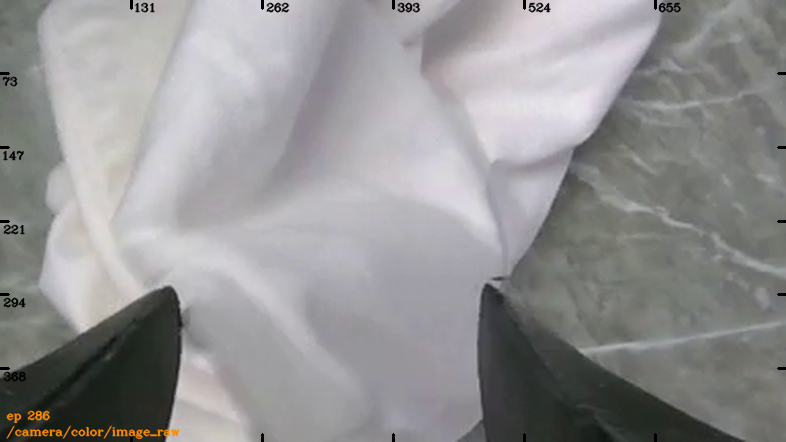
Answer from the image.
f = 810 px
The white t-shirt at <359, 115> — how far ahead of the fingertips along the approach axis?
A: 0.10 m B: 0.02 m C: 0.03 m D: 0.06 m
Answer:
A
